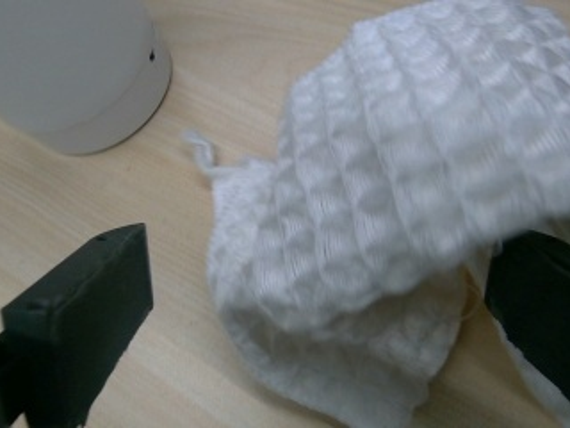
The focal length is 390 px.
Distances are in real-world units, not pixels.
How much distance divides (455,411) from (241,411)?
75mm

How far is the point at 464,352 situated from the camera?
5.37 inches

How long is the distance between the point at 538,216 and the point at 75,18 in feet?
0.48

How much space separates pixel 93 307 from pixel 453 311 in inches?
4.24

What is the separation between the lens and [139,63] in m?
0.16

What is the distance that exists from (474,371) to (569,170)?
0.09m

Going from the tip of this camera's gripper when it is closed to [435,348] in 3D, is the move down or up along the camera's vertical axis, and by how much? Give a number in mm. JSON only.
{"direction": "down", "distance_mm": 36}

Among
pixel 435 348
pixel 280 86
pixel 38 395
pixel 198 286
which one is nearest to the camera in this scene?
pixel 38 395

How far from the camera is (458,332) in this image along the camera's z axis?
139 mm

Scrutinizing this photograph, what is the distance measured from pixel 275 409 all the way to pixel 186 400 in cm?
3.4

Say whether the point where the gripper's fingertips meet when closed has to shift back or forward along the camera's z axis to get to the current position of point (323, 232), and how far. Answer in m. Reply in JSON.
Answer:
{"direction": "back", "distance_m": 0.030}

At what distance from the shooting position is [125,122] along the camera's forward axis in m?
0.17

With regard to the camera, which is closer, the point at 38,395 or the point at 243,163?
the point at 38,395

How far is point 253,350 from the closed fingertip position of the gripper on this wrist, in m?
0.04

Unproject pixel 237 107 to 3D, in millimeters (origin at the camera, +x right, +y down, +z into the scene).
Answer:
(-23, -51, 187)

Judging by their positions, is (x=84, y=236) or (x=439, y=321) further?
(x=84, y=236)

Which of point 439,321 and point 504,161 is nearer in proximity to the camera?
point 504,161

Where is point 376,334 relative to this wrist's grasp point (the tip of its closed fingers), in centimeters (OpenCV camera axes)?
(1.8, 2.9, 0.0)

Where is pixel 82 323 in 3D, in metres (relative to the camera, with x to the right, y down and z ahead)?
(-0.035, 0.019, 0.066)

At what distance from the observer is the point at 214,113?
188 millimetres

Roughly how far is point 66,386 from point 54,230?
0.457ft

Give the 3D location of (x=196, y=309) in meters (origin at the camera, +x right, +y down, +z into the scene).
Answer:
(-0.036, 0.039, 0.157)

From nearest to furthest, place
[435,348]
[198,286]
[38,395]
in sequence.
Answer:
[38,395]
[435,348]
[198,286]

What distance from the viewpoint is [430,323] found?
0.12 metres

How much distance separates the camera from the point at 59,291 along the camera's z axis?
6.3 centimetres

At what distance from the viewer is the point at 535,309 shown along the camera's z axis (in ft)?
0.25

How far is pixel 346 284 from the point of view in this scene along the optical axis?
0.260 ft
